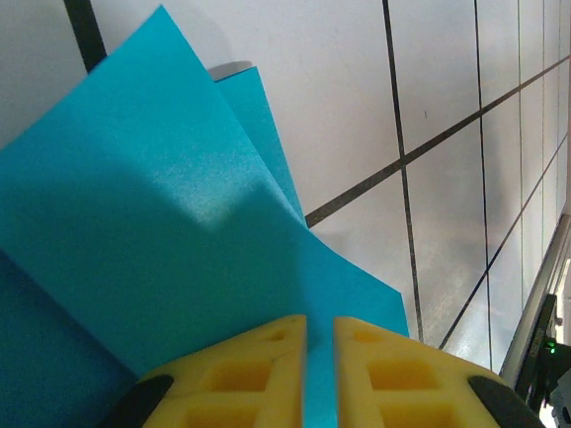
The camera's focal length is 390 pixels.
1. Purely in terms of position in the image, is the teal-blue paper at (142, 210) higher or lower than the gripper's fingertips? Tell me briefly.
The teal-blue paper at (142, 210) is higher in the image.
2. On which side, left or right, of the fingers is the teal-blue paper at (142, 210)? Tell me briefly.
To center on the teal-blue paper at (142, 210), the arm must translate left.
